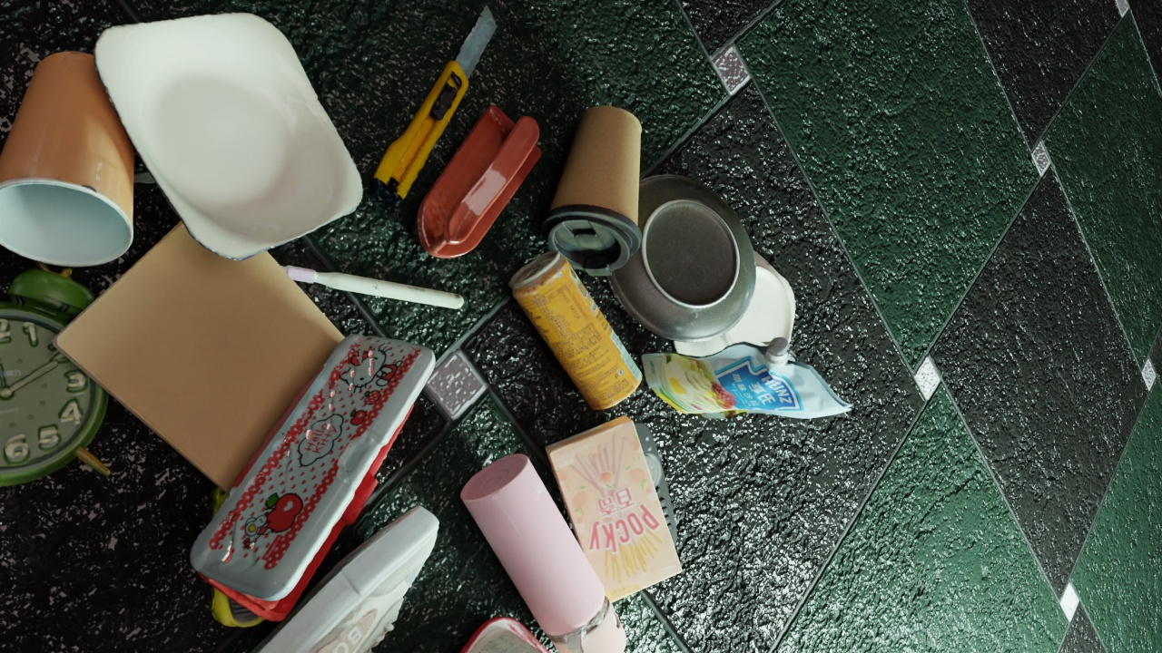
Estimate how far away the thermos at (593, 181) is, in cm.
77.4
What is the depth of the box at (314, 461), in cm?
57.3
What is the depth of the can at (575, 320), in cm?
76.0
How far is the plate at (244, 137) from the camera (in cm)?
58.0
